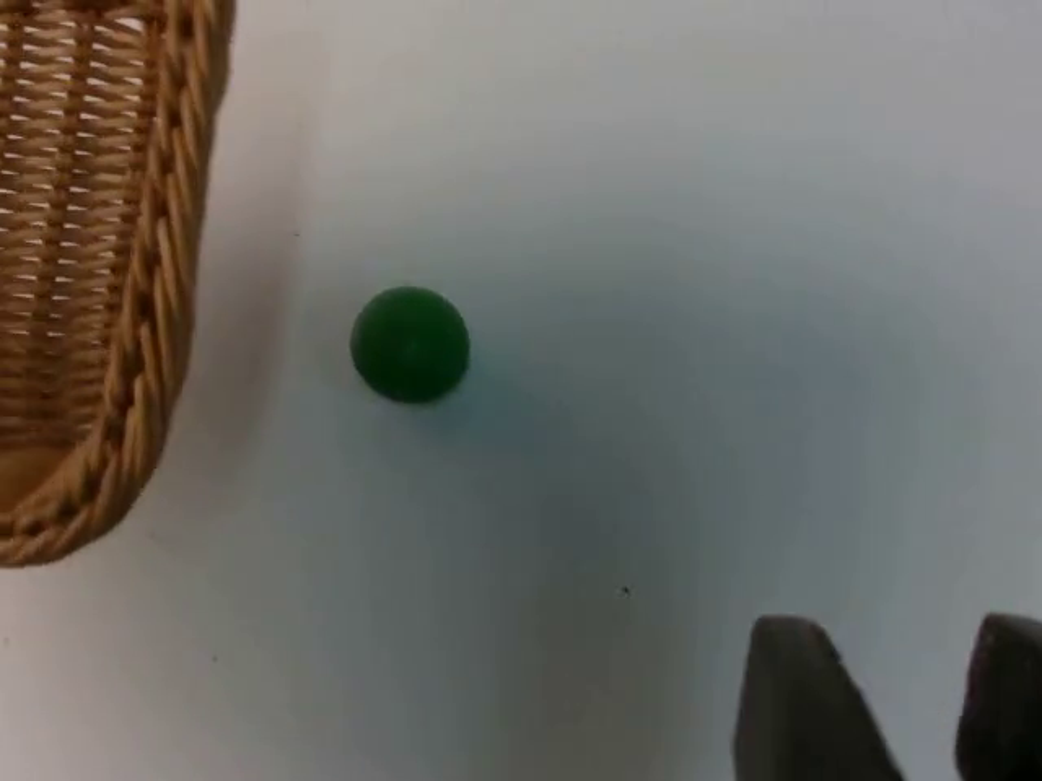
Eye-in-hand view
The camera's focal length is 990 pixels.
### To move the basket at x=109, y=82 toward the frame edge it is already nearest, should the wrist yaw left or right?
right

### To look directly at the basket at x=109, y=82, should a person sharing the camera's viewpoint turn left or right?
left

